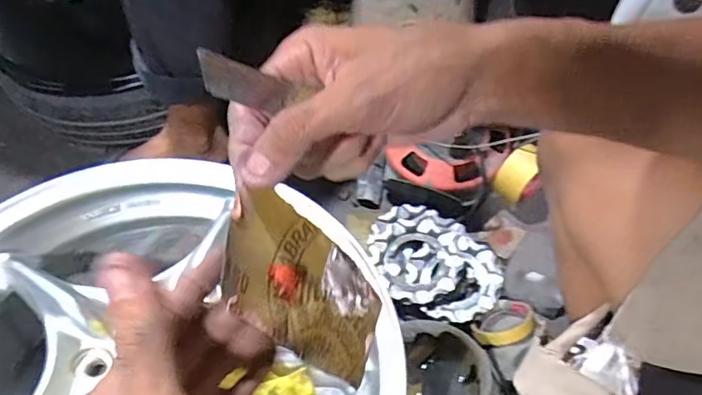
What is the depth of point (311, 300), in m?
0.26
